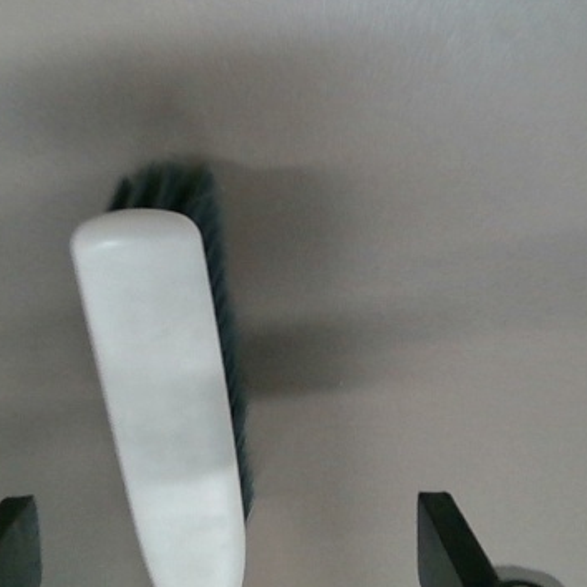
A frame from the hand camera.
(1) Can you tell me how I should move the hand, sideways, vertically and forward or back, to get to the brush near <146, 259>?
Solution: 2.5 centimetres left; 6.0 centimetres up; 3.1 centimetres forward
